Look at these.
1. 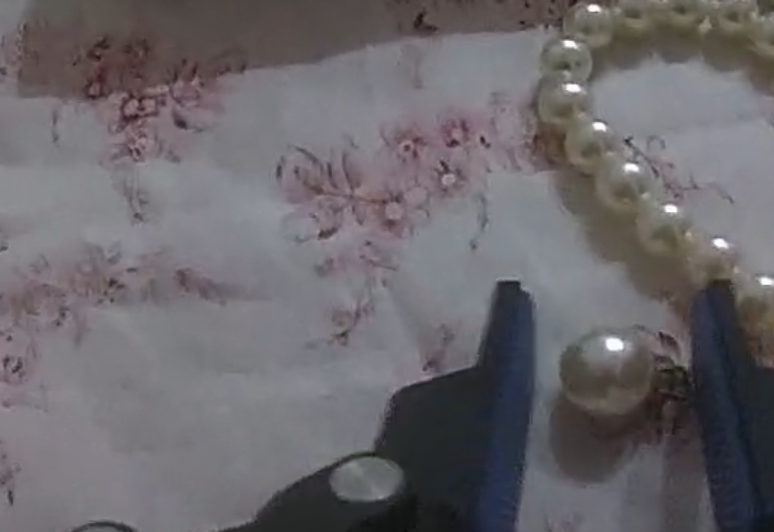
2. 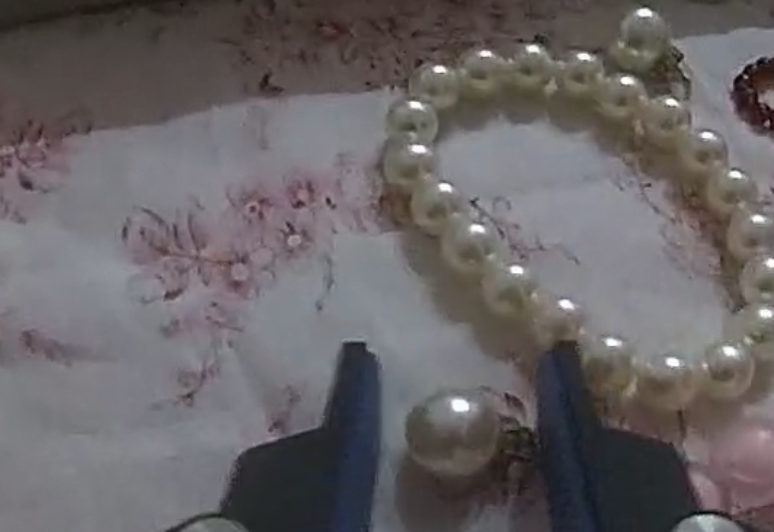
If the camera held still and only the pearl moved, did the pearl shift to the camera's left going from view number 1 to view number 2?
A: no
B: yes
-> B
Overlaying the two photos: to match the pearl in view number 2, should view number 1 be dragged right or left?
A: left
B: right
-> A
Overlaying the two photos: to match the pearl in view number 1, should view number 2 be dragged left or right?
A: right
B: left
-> A
